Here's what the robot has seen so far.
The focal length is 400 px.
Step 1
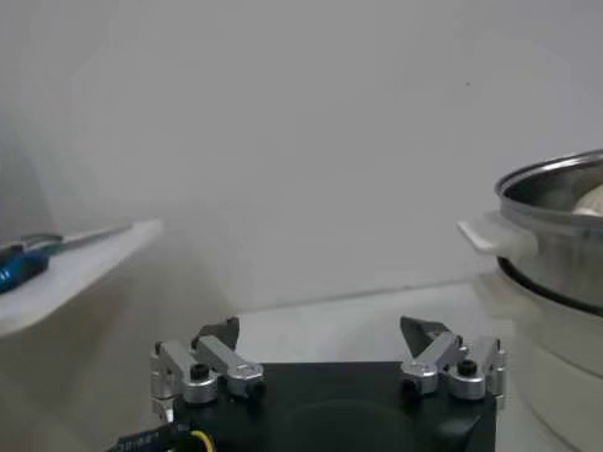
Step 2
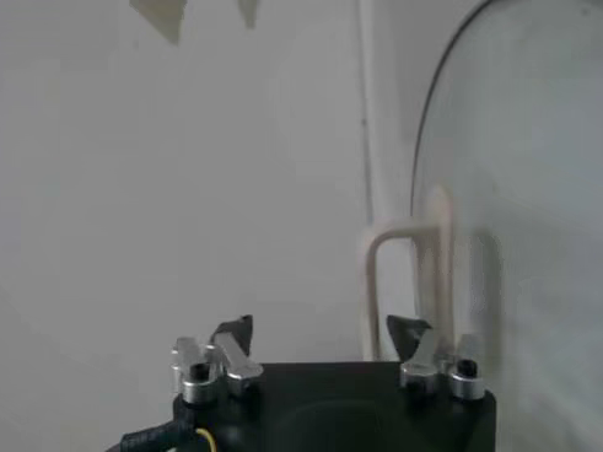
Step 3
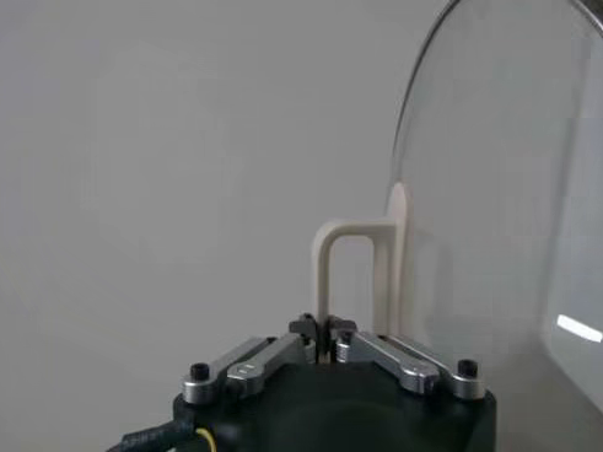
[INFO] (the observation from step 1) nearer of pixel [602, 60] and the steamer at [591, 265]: the steamer at [591, 265]
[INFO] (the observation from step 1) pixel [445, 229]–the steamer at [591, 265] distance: 41 cm
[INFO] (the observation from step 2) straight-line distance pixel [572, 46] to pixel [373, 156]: 40 cm
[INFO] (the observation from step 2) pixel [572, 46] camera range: 14 cm
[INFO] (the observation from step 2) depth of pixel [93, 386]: 61 cm
